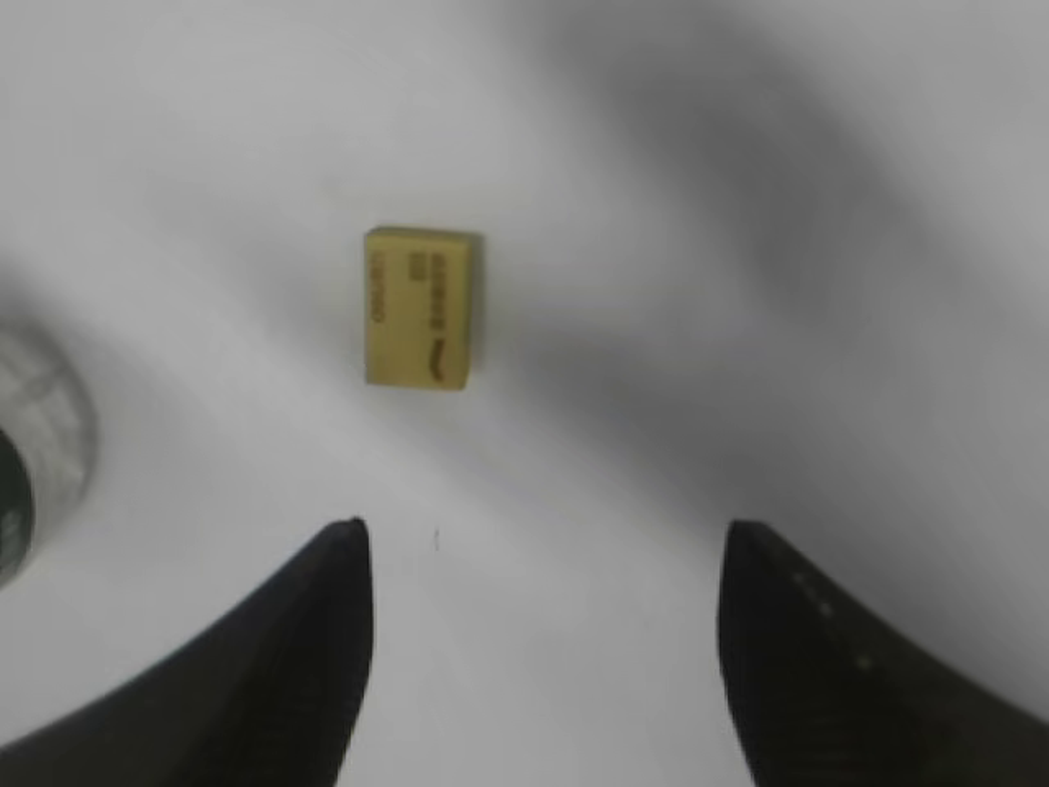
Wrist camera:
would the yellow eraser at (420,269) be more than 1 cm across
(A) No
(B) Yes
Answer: B
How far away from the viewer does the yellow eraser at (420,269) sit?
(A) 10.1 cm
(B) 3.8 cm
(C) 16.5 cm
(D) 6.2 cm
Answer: C
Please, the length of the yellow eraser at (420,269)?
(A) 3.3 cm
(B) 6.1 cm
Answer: A
